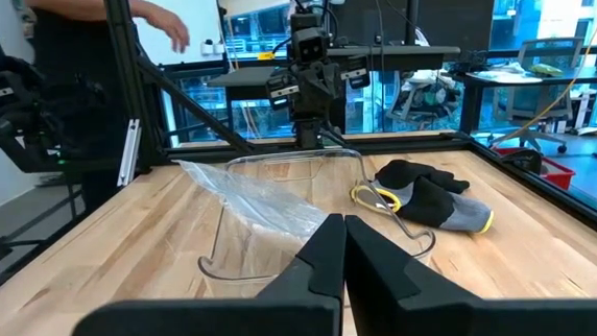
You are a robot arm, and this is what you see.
Looking at the spot at (x=108, y=206) and the spot at (x=205, y=325), the camera sits closer to the spot at (x=205, y=325).
Out of the spot at (x=375, y=262) and the spot at (x=315, y=23), the one further from the camera is the spot at (x=315, y=23).
The spot at (x=135, y=270) lies at roughly 16 inches from the camera.
The camera is separated from the spot at (x=312, y=247) by 3 inches.
Seen from the camera, the spot at (x=61, y=276) lies at a depth of 16 inches.
